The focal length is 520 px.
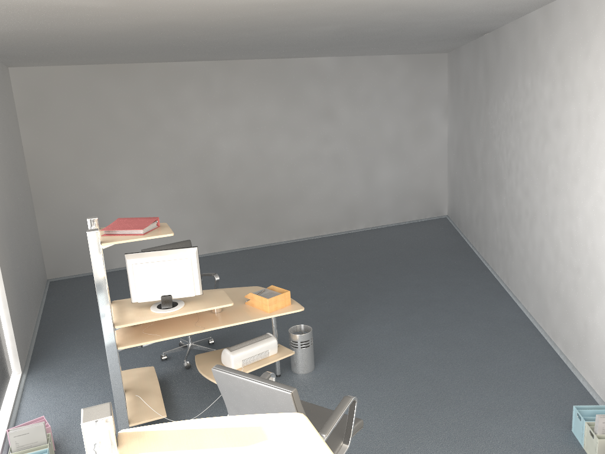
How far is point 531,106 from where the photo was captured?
5.11 metres

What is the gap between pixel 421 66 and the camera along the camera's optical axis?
363 inches

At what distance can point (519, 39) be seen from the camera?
5388 millimetres

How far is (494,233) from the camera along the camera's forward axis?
6.66 meters

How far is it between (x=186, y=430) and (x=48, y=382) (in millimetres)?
3970

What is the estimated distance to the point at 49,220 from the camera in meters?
7.49

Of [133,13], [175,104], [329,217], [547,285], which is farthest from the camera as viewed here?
[329,217]

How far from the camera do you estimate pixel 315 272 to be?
23.7 feet

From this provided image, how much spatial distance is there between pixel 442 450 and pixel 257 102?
6.13 m

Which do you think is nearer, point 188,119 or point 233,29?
point 233,29

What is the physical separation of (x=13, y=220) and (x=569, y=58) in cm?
555

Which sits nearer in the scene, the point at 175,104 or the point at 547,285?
the point at 547,285

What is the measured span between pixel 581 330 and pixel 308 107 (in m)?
5.64

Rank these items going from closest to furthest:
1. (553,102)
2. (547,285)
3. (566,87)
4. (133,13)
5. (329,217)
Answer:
(133,13) → (566,87) → (553,102) → (547,285) → (329,217)

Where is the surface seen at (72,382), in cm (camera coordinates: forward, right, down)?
(467, -205, 138)

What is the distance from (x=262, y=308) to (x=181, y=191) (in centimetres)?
446

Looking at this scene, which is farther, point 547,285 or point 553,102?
point 547,285

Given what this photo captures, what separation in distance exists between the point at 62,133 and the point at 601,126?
260 inches

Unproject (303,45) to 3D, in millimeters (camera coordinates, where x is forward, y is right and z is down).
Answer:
(6645, 19, -2297)

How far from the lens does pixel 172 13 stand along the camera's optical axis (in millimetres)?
3874

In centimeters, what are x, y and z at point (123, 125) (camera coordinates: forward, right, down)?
(761, -259, -148)

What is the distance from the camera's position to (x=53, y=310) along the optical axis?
21.1 feet

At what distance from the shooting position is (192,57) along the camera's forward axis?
714cm
